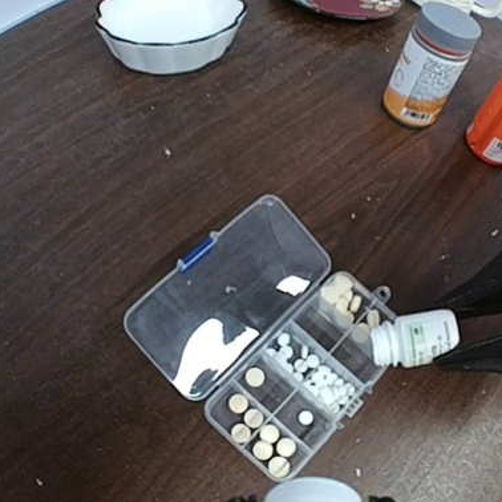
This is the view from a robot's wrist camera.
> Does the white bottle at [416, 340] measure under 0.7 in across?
No
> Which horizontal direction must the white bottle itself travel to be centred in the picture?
Left
